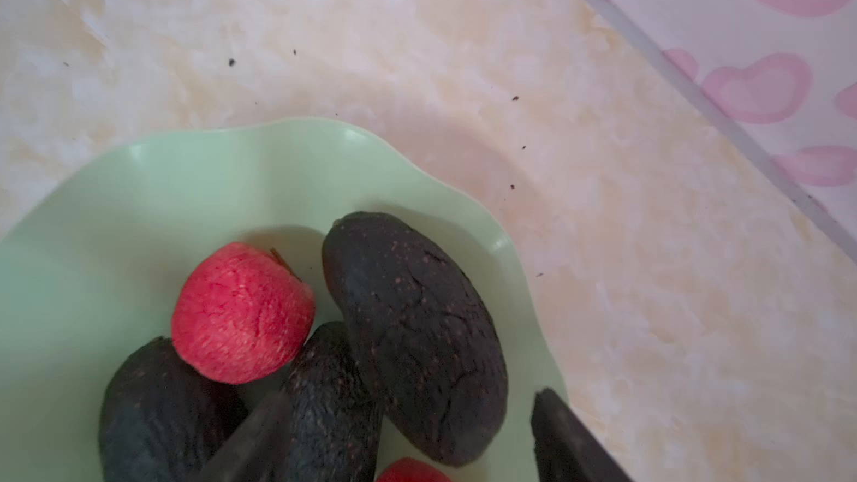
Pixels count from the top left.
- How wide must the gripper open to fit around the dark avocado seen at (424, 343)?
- 5.1 cm
